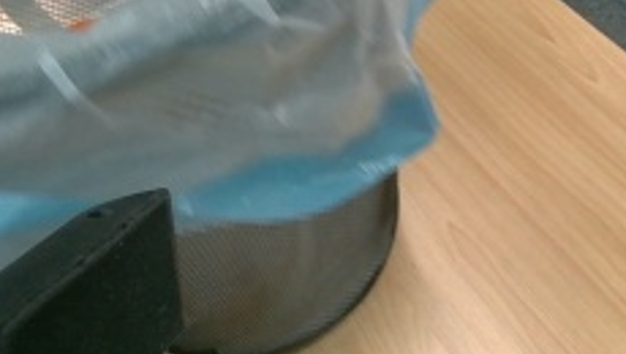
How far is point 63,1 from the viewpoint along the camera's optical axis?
325 mm

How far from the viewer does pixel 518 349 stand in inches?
13.21

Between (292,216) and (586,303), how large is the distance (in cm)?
25.7

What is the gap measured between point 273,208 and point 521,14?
39.4 cm

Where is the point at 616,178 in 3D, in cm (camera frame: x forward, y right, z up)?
(38.5, 21.2, -0.1)

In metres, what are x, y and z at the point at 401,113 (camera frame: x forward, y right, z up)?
(0.174, 0.027, 0.019)

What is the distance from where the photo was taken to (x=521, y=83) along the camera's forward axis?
442mm

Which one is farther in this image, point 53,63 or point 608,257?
point 608,257

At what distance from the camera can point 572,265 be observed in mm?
357

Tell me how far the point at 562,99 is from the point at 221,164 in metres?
0.348

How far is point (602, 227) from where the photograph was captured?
36.7 cm

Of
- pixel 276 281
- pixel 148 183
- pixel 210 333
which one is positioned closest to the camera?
pixel 148 183

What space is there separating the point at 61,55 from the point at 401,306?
28.2 centimetres

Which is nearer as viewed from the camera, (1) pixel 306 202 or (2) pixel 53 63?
(2) pixel 53 63

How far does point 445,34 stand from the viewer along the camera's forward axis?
0.480 m

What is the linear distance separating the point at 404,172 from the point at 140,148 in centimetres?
29.1

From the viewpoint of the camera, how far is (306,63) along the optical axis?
14.3 cm

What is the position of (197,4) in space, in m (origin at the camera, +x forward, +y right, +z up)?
(0.124, -0.022, 0.035)

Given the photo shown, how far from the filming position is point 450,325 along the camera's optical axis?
0.351 metres

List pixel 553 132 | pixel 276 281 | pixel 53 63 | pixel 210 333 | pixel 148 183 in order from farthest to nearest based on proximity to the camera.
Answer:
pixel 553 132 > pixel 210 333 > pixel 276 281 > pixel 148 183 > pixel 53 63

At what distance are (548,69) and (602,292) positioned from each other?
0.617 feet

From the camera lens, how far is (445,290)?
0.363 meters

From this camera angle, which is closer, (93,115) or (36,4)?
(93,115)
